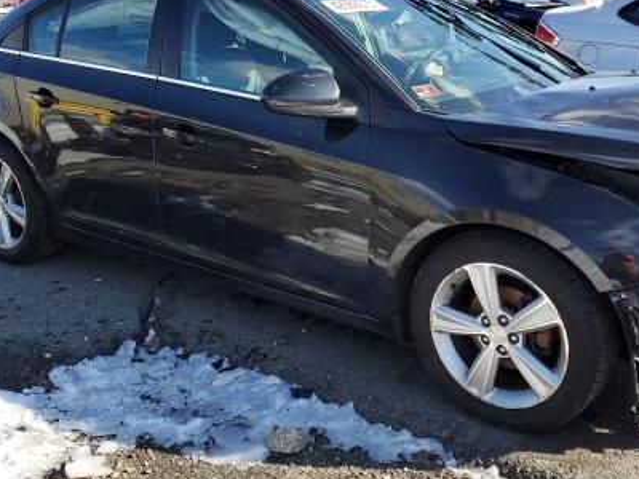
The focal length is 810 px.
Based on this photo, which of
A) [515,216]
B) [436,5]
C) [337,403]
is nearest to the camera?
[515,216]

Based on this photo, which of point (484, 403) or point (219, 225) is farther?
point (219, 225)

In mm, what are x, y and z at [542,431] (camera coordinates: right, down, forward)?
(803, 692, 2914)

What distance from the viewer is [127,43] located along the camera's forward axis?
3866mm

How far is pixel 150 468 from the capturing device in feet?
9.28

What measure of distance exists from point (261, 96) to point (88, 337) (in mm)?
1415

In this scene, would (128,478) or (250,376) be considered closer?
(128,478)

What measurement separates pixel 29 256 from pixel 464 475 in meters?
2.85

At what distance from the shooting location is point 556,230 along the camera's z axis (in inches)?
104

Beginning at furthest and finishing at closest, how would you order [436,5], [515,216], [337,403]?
[436,5], [337,403], [515,216]

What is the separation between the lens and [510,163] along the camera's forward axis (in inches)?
109

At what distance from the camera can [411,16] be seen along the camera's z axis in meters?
3.65

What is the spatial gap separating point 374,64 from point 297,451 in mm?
1474

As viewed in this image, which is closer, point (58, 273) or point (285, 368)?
point (285, 368)

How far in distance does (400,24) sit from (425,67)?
1.15 ft

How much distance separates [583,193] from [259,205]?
4.38 ft

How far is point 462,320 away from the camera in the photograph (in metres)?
2.94

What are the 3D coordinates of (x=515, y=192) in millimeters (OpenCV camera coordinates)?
(663, -160, 2713)

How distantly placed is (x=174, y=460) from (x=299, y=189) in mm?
1111

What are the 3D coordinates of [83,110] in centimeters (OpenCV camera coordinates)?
(-114, -62, 395)

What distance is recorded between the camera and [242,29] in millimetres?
3492

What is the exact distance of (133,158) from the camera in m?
3.78

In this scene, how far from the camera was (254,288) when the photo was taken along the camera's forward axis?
3537mm
